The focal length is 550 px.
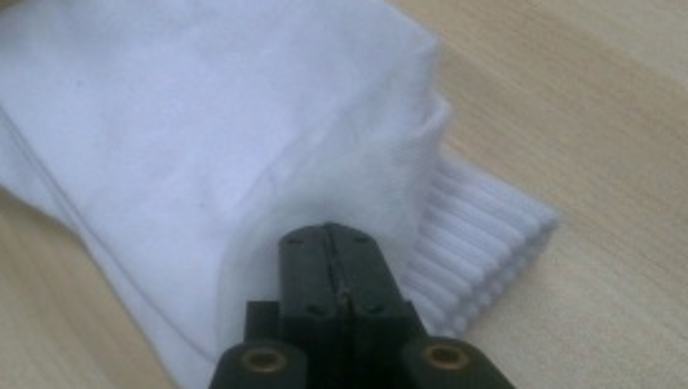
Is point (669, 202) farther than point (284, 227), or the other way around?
point (669, 202)

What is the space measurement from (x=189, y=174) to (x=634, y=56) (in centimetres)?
10.9

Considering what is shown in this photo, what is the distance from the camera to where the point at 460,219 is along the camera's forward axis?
103 millimetres

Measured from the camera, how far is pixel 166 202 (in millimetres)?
108

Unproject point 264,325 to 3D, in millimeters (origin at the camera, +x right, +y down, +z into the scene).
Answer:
(-12, 19, 78)

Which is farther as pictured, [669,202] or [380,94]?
[669,202]

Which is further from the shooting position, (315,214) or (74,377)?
(74,377)

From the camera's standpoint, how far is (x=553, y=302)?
0.123 metres

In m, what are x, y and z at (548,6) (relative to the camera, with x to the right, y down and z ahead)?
(0.051, -0.047, 0.149)

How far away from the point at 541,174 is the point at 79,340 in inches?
4.71

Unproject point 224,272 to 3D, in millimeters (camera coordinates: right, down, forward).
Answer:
(-21, 14, 96)

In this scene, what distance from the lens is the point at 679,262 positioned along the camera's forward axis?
0.124 metres

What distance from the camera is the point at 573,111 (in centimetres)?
13.8

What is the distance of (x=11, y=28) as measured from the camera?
13.7 cm

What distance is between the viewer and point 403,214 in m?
0.098

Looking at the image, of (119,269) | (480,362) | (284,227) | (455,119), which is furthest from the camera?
(455,119)

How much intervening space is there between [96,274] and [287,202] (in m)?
0.070

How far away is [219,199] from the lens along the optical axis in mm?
105

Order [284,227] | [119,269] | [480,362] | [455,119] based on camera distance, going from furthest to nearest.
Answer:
[455,119]
[119,269]
[284,227]
[480,362]

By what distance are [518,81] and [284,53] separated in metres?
0.061

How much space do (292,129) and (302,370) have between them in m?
0.054

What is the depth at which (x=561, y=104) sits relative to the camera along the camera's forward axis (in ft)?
0.457
